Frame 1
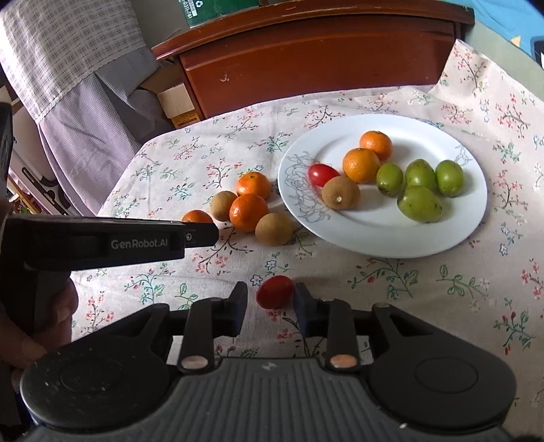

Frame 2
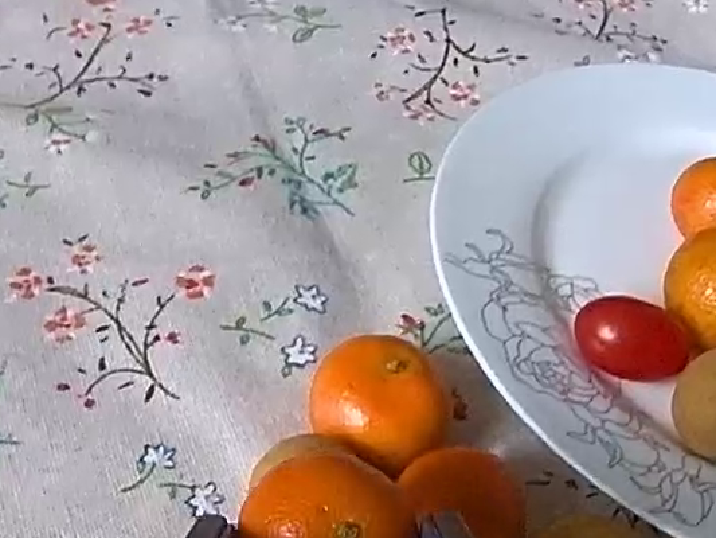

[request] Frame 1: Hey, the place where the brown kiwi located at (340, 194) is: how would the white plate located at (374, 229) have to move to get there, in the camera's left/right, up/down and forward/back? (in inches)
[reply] 0.9 inches left, then 1.1 inches up, then 0.4 inches forward.
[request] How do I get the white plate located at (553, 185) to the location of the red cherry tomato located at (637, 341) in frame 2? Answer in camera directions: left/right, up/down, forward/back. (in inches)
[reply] 0.3 inches right, then 1.8 inches down, then 2.3 inches back.
